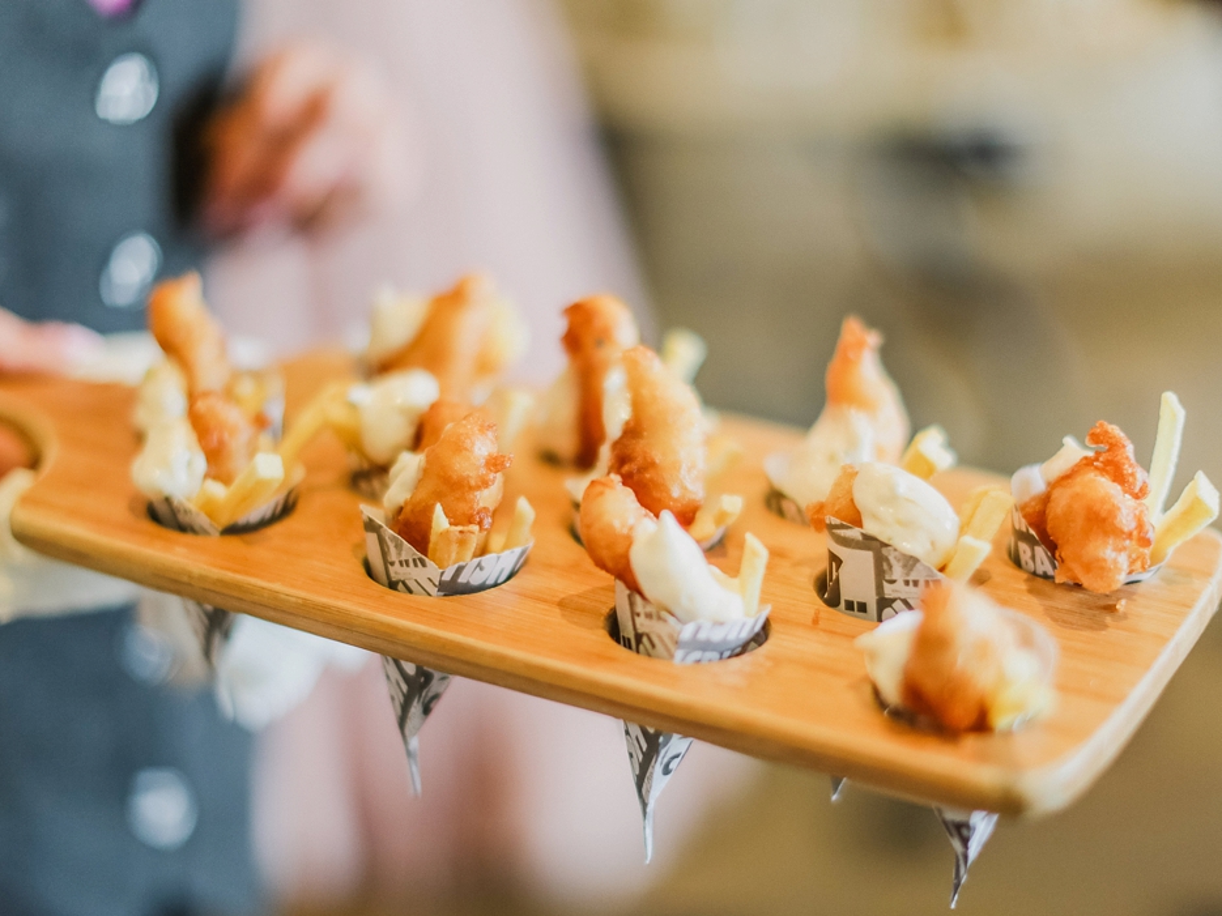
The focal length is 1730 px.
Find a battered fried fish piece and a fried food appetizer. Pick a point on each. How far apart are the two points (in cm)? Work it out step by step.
Battered fried fish piece: pixel (661, 439), depth: about 52.7 cm
Fried food appetizer: pixel (1114, 503), depth: about 49.4 cm
Offset in the image plane: about 13.0 cm
Depth offset = 52.7 - 49.4 = 3.3 cm
Total distance = sqrt(offset in the image plane^2 + depth offset^2) = sqrt(13.0^2 + 3.3^2) = 13.4 cm
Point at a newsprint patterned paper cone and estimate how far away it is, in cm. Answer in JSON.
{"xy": [431, 583], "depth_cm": 50.9}
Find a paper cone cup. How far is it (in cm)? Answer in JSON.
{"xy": [680, 651], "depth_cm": 47.5}
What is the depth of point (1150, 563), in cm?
51.2
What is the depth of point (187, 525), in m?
0.545
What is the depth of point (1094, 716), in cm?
45.3
